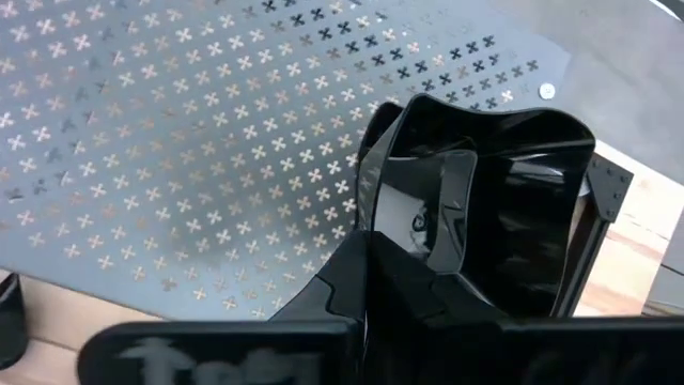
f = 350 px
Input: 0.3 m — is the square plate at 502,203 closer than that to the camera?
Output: Yes.
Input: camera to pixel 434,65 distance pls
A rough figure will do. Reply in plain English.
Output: Roughly 0.20 m.
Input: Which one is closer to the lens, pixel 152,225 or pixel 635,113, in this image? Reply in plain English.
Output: Pixel 152,225, it seems.
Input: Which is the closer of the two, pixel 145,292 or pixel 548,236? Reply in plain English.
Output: Pixel 548,236 is closer.
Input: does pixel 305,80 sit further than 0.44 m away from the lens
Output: No.
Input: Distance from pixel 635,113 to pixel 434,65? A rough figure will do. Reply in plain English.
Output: It's about 0.39 m.
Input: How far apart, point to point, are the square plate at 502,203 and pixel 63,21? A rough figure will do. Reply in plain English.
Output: They're about 0.22 m apart.
